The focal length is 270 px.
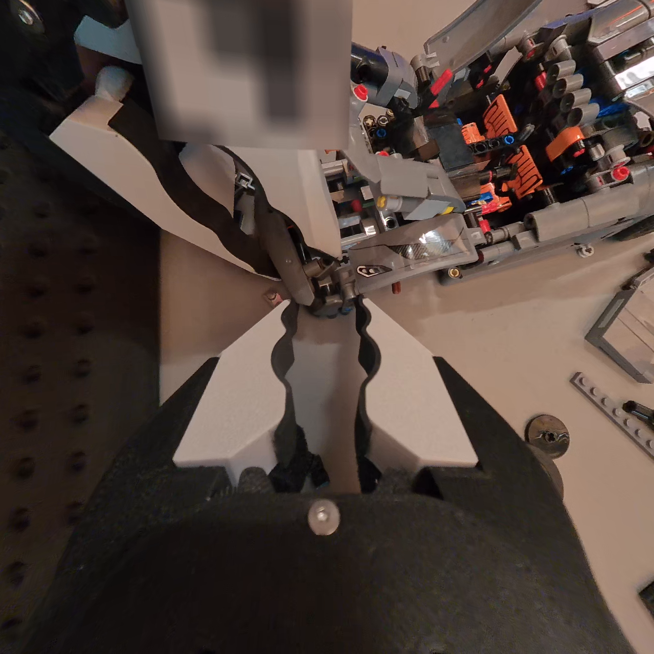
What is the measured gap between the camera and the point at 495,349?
16.5cm

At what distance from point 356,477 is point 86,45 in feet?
0.658

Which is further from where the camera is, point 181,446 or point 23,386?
point 23,386

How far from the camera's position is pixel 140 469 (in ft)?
0.198

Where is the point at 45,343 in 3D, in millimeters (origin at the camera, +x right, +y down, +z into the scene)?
(-139, 8, 136)

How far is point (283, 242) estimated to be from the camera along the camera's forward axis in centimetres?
14.6

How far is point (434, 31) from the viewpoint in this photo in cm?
20.3

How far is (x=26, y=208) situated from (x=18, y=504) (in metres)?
0.146

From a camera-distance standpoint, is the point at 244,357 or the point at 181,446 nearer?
the point at 181,446

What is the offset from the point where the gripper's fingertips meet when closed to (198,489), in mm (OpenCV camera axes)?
(-27, 49, -96)

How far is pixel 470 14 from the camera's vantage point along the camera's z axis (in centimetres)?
13.7

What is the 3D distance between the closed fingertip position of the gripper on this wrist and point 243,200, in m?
0.087

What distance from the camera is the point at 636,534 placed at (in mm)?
150

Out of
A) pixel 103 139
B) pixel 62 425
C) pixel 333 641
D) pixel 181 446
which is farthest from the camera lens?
pixel 62 425

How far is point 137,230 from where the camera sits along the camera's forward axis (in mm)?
156

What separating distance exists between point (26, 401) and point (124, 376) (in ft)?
0.138

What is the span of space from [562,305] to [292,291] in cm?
16.8

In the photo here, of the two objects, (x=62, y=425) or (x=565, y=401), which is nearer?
(x=62, y=425)

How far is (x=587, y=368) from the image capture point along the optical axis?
6.49 inches

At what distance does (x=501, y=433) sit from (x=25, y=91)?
0.533ft

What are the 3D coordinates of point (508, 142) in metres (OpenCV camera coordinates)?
(0.096, -0.097, 0.145)

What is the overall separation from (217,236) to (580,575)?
14.5 cm

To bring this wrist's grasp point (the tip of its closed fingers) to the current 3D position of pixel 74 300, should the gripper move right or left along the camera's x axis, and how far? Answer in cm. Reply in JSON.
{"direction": "left", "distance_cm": 13.0}

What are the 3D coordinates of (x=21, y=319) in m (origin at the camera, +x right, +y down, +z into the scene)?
(-0.152, -0.004, 0.137)

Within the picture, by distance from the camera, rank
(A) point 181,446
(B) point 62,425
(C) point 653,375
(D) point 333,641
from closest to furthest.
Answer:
(D) point 333,641
(A) point 181,446
(B) point 62,425
(C) point 653,375

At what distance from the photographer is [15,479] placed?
4.92 inches

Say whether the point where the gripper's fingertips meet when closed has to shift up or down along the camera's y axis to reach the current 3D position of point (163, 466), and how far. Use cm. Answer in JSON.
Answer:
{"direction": "down", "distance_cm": 4.6}
